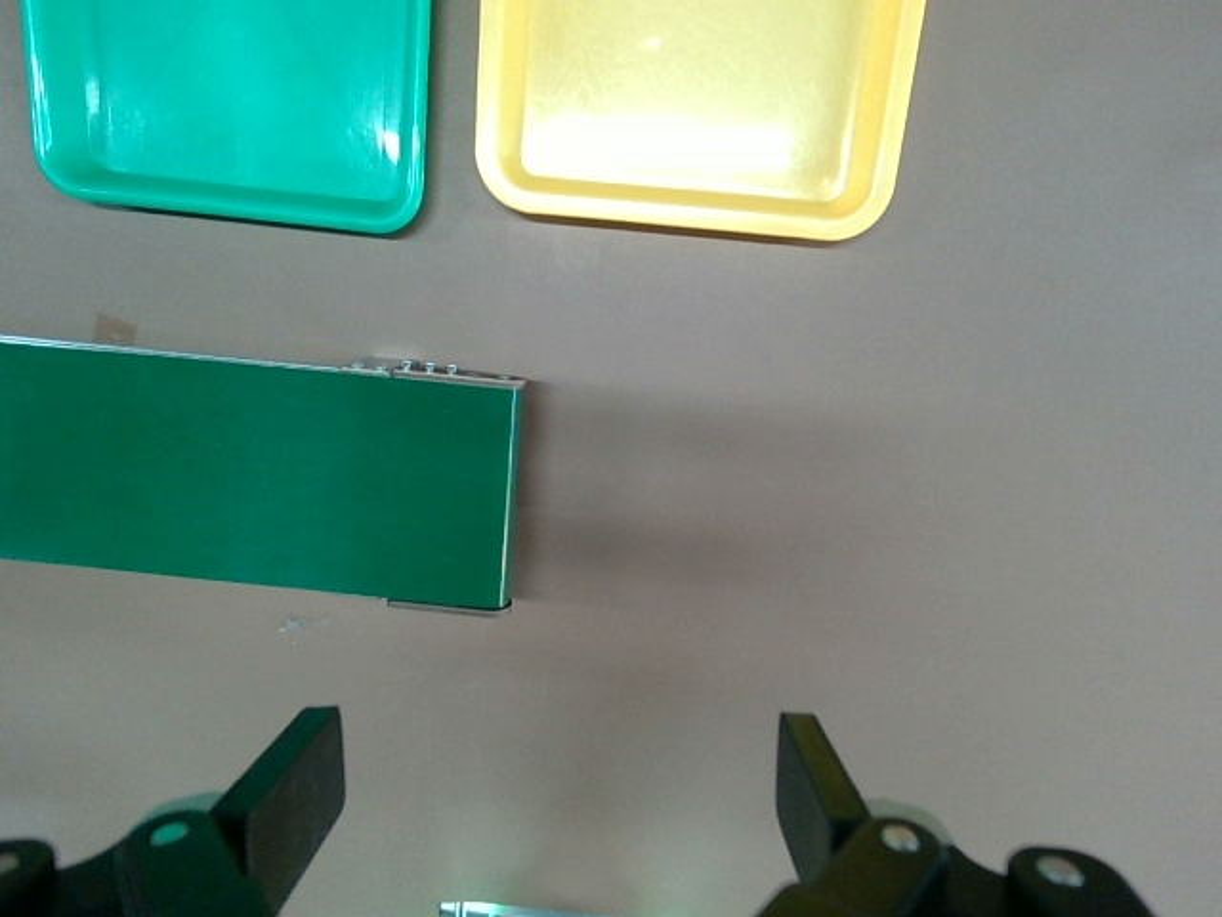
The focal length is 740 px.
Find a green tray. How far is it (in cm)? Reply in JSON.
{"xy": [230, 96], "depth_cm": 48.3}
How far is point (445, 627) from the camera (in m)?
0.574
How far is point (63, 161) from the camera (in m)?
0.481
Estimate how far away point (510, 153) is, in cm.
47.9
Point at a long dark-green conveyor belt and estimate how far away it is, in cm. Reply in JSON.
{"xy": [249, 470], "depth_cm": 47.4}
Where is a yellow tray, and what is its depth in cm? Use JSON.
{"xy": [690, 115], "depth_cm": 47.8}
